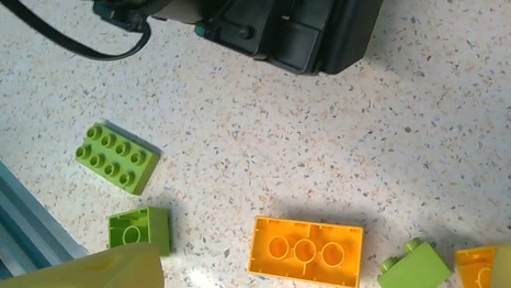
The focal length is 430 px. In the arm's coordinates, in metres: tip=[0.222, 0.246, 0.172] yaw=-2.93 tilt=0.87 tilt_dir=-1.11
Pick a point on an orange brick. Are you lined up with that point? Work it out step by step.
Orange brick: at (306, 252)
Spot straight below the gripper: (401, 267)
Error right in the picture ≈ -0.054 m
Error up in the picture ≈ 0.010 m
Picture right, in the arm's axes = (cos(yaw), sin(yaw)) = (cos(-2.93), sin(-2.93)) = (-0.978, -0.210)
Picture up, in the arm's axes = (-sin(yaw), cos(yaw)) = (0.210, -0.978)
Move = error right × picture right + error up × picture up = -0.054 × (-0.978, -0.210) + 0.010 × (0.210, -0.978) = (0.055, 0.002) m
Goal = tip + move = (0.222, 0.246) + (0.055, 0.002) = (0.277, 0.248) m
Length of the move = √(0.055² + 0.002²) = 0.055 m
Lined up (within 0.02 m)? 0.055 ≥ 0.02, so no
